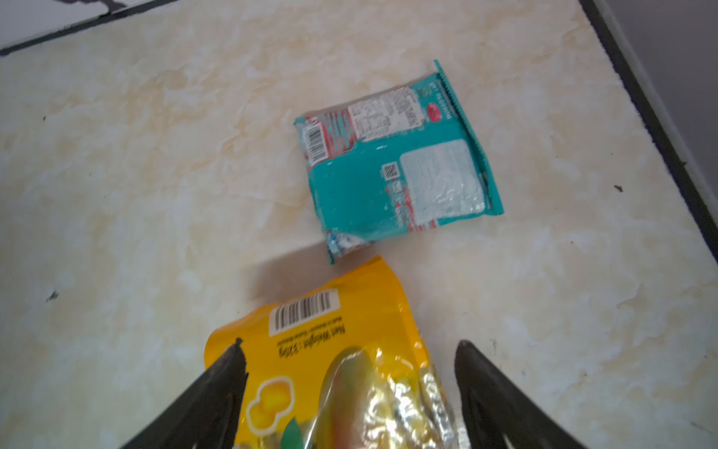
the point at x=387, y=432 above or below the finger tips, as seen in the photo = Below.
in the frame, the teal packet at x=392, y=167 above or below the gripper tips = Above.
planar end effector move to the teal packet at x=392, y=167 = Right by 3.9 cm and up by 2.6 cm.
